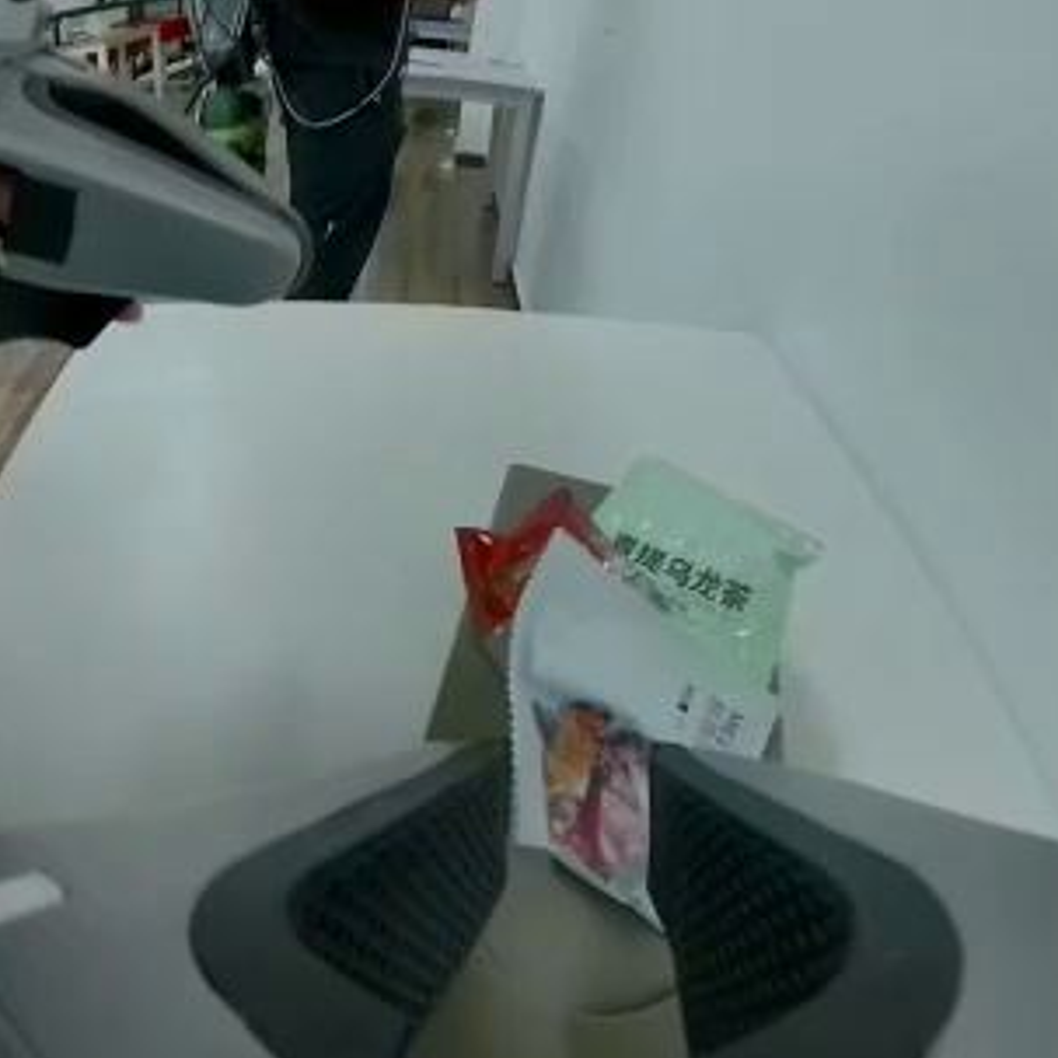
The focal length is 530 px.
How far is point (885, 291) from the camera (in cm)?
37.4
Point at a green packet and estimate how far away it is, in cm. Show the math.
Pixel: (703, 577)
Opposite edges: (599, 510), (785, 614)
Apparent span = sqrt((785 - 599)^2 + (614 - 510)^2) = 213 px
Physical span: about 8.5 cm
Depth = focal length * physical span / apparent span = 530 * 8.5 / 213 = 21.2 cm
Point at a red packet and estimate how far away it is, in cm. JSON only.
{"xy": [511, 556], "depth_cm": 18.3}
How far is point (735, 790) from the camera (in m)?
0.079
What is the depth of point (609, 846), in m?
0.131
